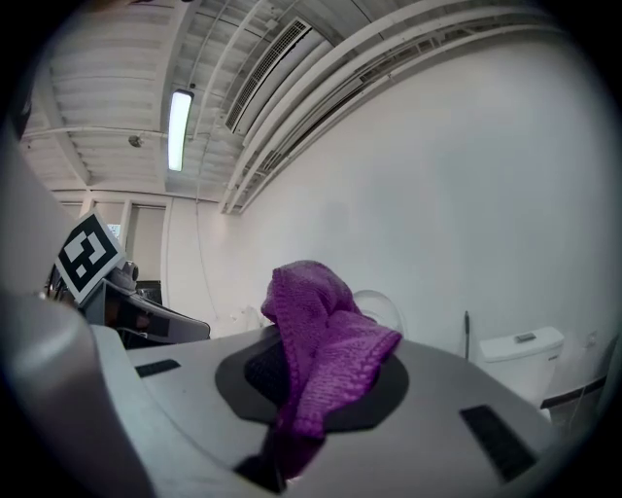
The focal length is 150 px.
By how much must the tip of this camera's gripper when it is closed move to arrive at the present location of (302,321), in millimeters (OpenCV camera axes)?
(-1, -8, -19)

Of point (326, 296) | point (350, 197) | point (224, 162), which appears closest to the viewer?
point (326, 296)

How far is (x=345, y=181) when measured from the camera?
1186mm

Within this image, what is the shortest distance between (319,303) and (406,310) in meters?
0.986

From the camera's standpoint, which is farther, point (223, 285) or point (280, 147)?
point (223, 285)

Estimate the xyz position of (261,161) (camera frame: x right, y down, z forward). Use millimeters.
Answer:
(-720, -1194, 1760)

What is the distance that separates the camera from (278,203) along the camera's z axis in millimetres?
1964

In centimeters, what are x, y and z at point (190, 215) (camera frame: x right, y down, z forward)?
(-254.3, -70.9, 245.6)

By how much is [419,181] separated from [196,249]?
3.457 metres

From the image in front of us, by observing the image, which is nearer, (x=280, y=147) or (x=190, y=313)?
(x=280, y=147)

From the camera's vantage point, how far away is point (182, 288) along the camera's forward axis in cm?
210.9

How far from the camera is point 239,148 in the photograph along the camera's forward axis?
181.3 centimetres

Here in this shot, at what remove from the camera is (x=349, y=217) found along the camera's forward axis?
1.154 metres

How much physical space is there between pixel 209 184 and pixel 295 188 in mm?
2084

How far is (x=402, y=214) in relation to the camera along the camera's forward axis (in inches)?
33.83

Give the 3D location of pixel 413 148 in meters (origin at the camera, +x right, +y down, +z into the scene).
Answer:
(0.672, -0.695, 0.777)

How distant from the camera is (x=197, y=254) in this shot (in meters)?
2.443

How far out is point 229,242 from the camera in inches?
116.53

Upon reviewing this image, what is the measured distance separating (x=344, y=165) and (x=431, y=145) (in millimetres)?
708

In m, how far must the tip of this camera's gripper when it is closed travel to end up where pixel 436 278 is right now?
0.934

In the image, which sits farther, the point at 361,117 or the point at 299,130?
the point at 299,130

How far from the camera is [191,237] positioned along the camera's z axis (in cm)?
241.9

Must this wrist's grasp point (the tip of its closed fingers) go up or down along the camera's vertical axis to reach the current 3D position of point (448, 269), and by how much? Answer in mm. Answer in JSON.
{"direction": "down", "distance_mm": 59}

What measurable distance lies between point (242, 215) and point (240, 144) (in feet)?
5.428

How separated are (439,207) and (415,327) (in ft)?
2.443

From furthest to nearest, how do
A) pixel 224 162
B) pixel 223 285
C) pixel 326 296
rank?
1. pixel 223 285
2. pixel 224 162
3. pixel 326 296

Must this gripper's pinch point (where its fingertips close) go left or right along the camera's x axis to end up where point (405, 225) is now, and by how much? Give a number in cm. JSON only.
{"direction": "right", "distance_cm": 58.4}
